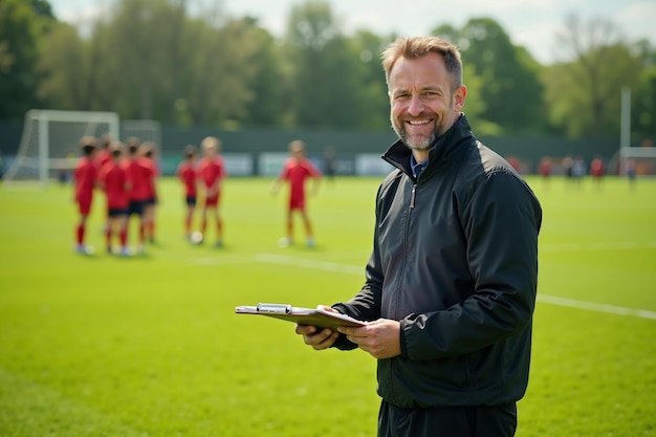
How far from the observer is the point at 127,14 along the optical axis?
70.7 metres

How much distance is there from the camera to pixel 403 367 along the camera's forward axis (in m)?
3.17

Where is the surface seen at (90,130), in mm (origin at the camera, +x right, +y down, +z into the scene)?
(-14160, -5252, 47000)

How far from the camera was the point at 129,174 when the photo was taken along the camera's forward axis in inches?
723

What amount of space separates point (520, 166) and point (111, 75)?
38.0 meters

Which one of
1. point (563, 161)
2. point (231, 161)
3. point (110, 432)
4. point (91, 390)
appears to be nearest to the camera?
point (110, 432)

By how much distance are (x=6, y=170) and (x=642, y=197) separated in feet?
126

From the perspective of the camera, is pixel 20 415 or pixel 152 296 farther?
pixel 152 296

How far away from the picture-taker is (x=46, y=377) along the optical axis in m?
7.52

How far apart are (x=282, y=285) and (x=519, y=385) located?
9790mm

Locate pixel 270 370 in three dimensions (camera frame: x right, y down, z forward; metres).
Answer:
(-0.57, 1.52, 7.86)

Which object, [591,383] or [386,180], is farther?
[591,383]

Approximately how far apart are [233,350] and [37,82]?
209ft

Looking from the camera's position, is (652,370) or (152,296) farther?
(152,296)

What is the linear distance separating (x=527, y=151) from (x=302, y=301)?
2593 inches

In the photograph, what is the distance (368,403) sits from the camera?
6.86 meters

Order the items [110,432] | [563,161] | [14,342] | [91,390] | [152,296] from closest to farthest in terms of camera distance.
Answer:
[110,432] → [91,390] → [14,342] → [152,296] → [563,161]

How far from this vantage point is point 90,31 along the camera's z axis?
68.9m

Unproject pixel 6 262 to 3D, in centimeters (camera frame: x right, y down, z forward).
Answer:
(-652, 89, 1600)

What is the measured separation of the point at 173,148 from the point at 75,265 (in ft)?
143

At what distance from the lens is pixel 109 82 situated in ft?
233

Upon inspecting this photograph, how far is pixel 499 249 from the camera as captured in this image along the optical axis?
2883mm

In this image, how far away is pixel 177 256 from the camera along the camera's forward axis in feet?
56.0
